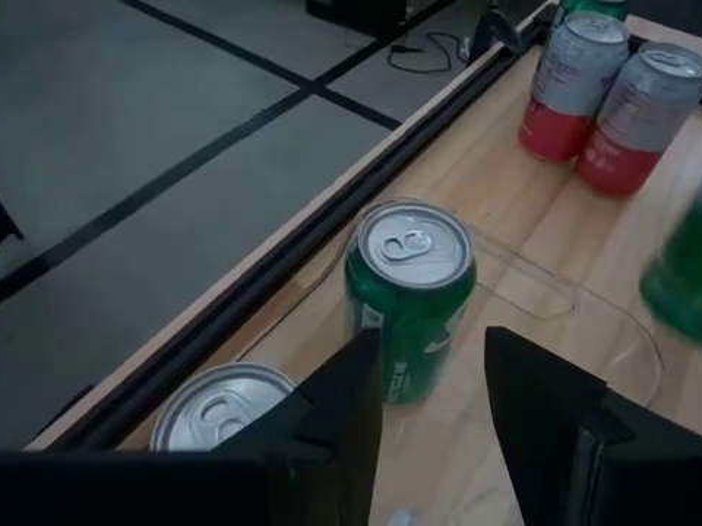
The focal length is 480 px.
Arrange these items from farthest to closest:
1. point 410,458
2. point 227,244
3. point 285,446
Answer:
point 227,244 → point 410,458 → point 285,446

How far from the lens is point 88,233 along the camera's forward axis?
1.51 meters

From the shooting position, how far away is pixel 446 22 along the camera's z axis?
8.271 feet

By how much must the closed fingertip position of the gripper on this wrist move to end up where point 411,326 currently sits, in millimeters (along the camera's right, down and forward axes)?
(10, 9, 111)

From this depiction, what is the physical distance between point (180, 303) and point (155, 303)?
0.224 feet

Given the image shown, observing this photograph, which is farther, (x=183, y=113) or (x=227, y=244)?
(x=183, y=113)

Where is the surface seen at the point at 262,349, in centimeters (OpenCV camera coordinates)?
(-5.9, 5.9, 32.6)

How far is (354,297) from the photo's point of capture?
22.6 centimetres

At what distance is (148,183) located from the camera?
165.9 centimetres

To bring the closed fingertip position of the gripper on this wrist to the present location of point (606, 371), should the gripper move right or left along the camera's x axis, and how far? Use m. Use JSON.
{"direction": "right", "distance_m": 0.161}

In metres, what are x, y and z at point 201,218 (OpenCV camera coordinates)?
(-0.478, -0.143, 1.558)

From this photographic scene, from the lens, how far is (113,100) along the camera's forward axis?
1.97 metres

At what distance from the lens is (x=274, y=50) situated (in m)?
2.27

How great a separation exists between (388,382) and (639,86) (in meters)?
0.31

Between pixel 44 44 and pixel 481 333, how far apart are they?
8.542 ft

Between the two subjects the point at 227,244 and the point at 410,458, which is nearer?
the point at 410,458

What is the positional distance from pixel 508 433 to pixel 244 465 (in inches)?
2.63

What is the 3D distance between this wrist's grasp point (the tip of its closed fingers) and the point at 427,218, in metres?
0.13

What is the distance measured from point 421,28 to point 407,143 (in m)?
2.33

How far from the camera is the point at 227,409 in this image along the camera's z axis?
16.9 cm

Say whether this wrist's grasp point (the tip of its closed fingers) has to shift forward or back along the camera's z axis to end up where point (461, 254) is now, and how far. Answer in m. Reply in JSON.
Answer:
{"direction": "forward", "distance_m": 0.110}

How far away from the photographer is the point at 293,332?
33.4 centimetres

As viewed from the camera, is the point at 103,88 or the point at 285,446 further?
the point at 103,88

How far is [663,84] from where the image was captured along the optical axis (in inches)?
13.78

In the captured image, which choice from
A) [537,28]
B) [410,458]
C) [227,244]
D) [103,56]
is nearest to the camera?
[410,458]

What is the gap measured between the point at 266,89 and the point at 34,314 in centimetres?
124.0

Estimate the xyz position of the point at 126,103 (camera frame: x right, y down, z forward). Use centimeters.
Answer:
(-89.3, -64.0, 195.5)
